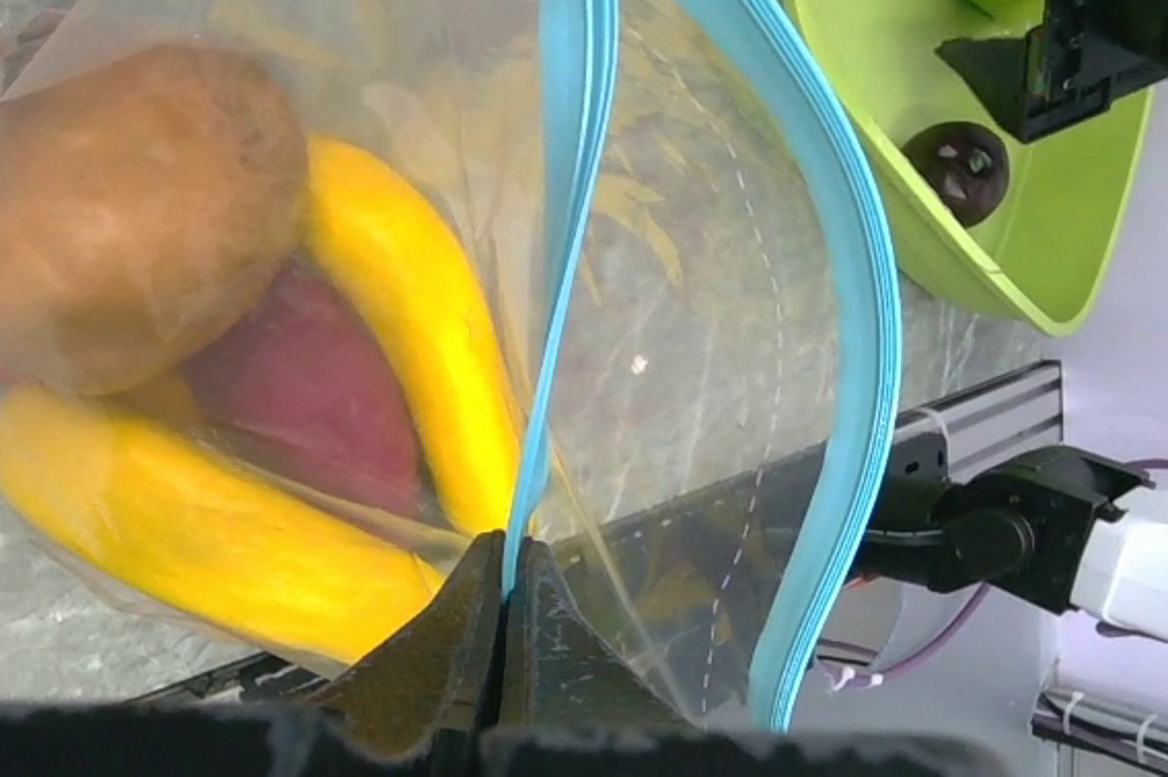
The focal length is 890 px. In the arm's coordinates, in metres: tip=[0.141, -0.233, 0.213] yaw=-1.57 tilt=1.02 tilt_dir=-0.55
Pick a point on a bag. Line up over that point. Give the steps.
Bag: pixel (379, 260)
Where the gripper would land: (285, 496)
Gap right in the image ≈ 0.026 m
Gap up in the image ≈ 0.061 m
Image right, in the arm's axes = (cos(yaw), sin(yaw)) = (cos(-1.57), sin(-1.57)) = (0.001, -1.000)
Image up, in the arm's axes = (-sin(yaw), cos(yaw)) = (1.000, 0.001)
Move = gap right * image right + gap up * image up = 0.026 * (0.001, -1.000) + 0.061 * (1.000, 0.001) = (0.061, -0.026) m
Target = tip + move = (0.141, -0.233) + (0.061, -0.026) = (0.202, -0.259) m
Distance to move = sqrt(0.061^2 + (-0.026)^2) = 0.066 m
Lined up before moving (within 0.02 m)? 0.066 >= 0.02, so no
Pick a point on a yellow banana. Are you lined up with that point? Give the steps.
Yellow banana: pixel (167, 516)
Where the gripper would land: (285, 496)
Gap right in the image ≈ -0.027 m
Gap up in the image ≈ -0.004 m
Image right, in the arm's axes = (cos(yaw), sin(yaw)) = (cos(-1.57), sin(-1.57)) = (0.001, -1.000)
Image up, in the arm's axes = (-sin(yaw), cos(yaw)) = (1.000, 0.001)
Move = gap right * image right + gap up * image up = -0.027 * (0.001, -1.000) + (-0.004) * (1.000, 0.001) = (-0.004, 0.027) m
Target = tip + move = (0.141, -0.233) + (-0.004, 0.027) = (0.137, -0.206) m
Distance to move = sqrt((-0.004)^2 + 0.027^2) = 0.027 m
Lined up (within 0.02 m)? 0.027 >= 0.02, so no
